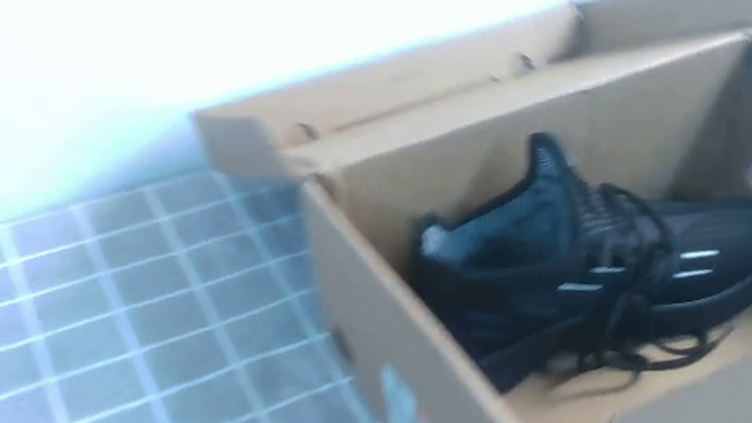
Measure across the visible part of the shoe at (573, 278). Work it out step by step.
Physical size ≈ 18.8 cm
Endpoints: (418, 230), (720, 324)
Size in the image = √((720 - 418)² + (324 - 230)²) = 316 px
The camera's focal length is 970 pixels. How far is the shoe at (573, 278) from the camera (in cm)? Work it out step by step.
Depth = focal length · physical size / size in the image = 970 · 18.8 / 316 = 57.7 cm
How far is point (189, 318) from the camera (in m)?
0.61
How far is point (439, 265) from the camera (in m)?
0.52
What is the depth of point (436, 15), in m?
0.74
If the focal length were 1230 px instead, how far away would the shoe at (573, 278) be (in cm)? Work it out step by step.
Depth = focal length · physical size / size in the image = 1230 · 18.8 / 316 = 73.2 cm
